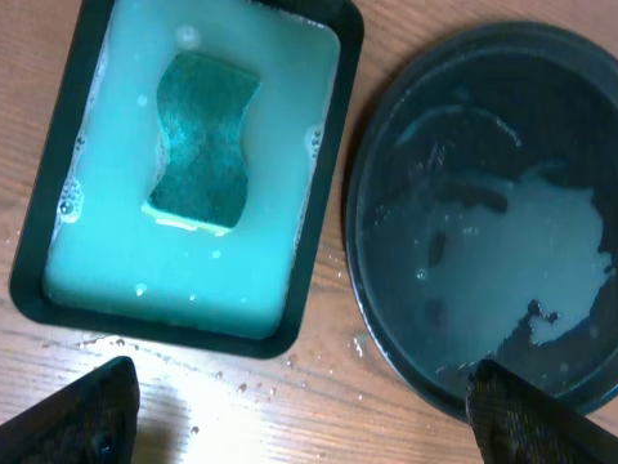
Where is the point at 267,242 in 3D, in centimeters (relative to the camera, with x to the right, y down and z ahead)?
(-3.2, 0.8, 32.1)

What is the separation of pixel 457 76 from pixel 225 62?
0.200m

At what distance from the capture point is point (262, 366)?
1.075 feet

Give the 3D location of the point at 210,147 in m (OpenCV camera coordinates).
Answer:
(-0.069, -0.058, 0.290)

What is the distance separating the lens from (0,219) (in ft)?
0.927

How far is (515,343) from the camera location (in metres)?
0.382

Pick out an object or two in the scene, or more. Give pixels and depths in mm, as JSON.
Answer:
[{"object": "sponge", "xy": [198, 143], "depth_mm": 288}]

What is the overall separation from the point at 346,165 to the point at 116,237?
0.184 metres

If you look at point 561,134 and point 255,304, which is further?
point 561,134

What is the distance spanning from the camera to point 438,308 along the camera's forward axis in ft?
1.189

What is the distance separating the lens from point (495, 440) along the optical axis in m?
0.084

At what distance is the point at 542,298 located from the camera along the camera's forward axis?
0.389 metres

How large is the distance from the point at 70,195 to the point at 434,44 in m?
0.320

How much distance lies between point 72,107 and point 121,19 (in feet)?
0.241

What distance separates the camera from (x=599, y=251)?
40.6 centimetres

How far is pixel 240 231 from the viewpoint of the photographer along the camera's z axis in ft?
1.038

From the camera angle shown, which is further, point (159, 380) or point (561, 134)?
point (561, 134)

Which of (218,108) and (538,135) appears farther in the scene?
(538,135)
